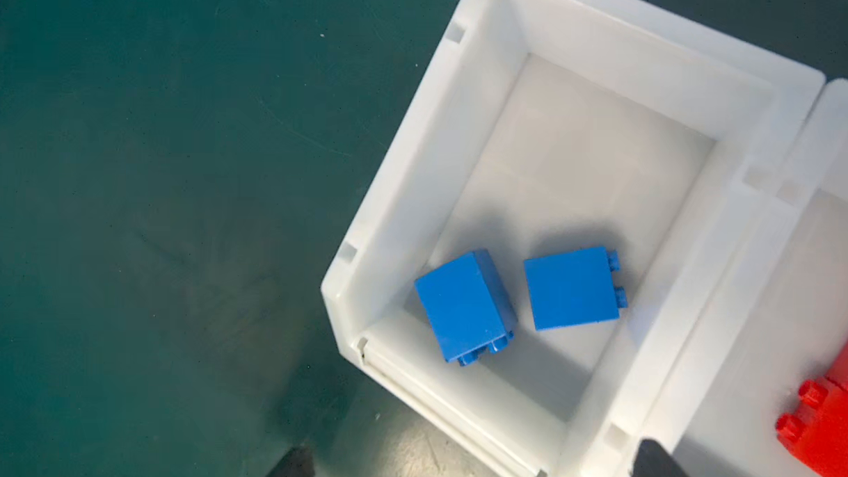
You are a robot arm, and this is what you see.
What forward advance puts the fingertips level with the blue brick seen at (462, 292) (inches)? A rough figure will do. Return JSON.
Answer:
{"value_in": 4}
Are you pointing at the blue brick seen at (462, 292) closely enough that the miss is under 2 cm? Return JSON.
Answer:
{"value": false}
